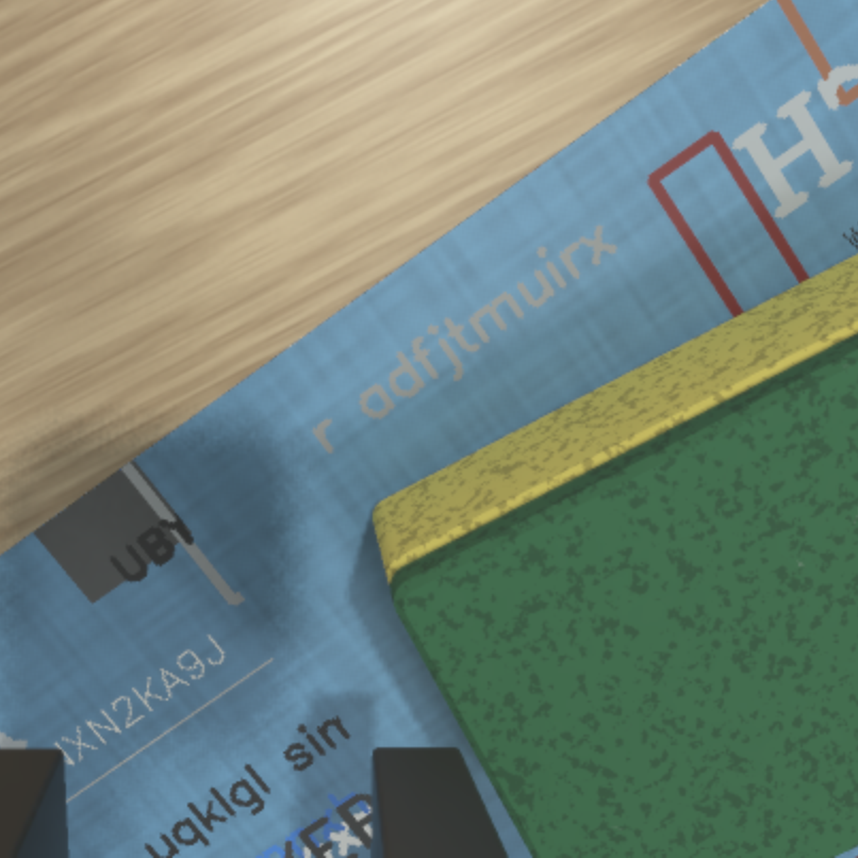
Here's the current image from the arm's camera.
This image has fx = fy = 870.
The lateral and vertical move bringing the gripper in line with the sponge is 59 millimeters right and 24 millimeters up.
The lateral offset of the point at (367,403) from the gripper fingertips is 18 millimeters right.
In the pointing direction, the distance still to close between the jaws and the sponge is 12 millimeters.
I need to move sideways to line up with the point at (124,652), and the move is 19 millimeters left.
